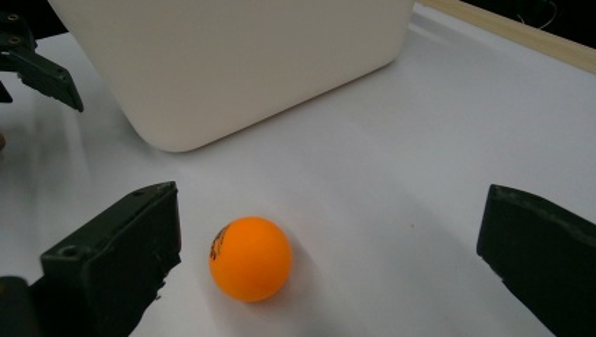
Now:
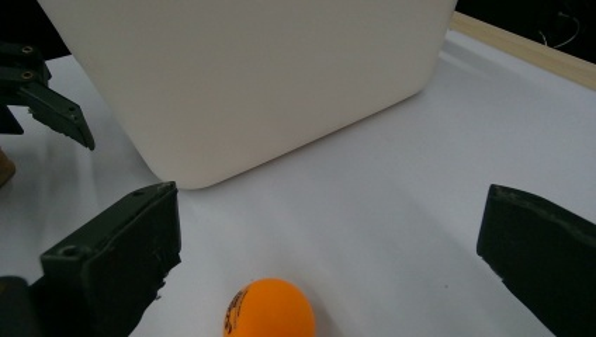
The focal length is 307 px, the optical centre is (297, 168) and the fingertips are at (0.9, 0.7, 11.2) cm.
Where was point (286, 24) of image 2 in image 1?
out of view
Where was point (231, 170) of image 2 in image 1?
[215, 133]
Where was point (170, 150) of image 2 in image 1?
[158, 112]
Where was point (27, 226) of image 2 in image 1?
[20, 193]
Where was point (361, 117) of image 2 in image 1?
[337, 85]
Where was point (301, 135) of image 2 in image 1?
[279, 100]
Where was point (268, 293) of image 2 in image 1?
[251, 228]
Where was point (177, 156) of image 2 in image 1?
[164, 118]
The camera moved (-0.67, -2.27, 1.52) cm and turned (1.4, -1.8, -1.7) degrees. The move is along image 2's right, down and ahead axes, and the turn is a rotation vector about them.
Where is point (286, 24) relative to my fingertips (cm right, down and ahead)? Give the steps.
Same point in image 1: out of view, so can't triangulate
Estimated depth ~ 15.3 cm
Right of the camera = (x - centre x) * depth / focal length = (286 - 297) * 15.3 / 307 = -0.5 cm
Down from the camera = (y - centre y) * depth / focal length = (24 - 168) * 15.3 / 307 = -7.2 cm
Offset = (right, down, depth) - fingertips = (-0.5, -7.2, 15.3) - (0.9, 0.7, 11.2) = (-1.4, -7.9, 4.1) cm
If I closed now, would that point be between the fingertips? no
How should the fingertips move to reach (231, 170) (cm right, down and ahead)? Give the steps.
Same point in image 1: (215, 133)
Lens distortion: small
Corrected for the turn = (215, 133) rotated by (-1.4, 1.8, 1.7) degrees = (226, 139)
Shift in y = 139 - 170 = -31 px
Pixels from centre = 139 - 168 = -29 px
Depth = (focal length * move down - pixels from centre * move ahead) / shift = (307 * (-2.27) - (-29) * 1.52) / (-31) = (-696.89 - (-44.08)) / (-31) = -652.81 / (-31) = 21.1 cm
Right of the camera = (x - centre x) * depth / focal length = (231 - 297) * 21.1 / 307 = -4.5 cm
Down from the camera = (y - centre y) * depth / focal length = (170 - 168) * 21.1 / 307 = 0.1 cm
Offset = (right, down, depth) - fingertips = (-4.5, 0.1, 21.1) - (0.9, 0.7, 11.2) = (-5.4, -0.6, 9.9) cm
If I closed now, would that point be between the fingertips? no
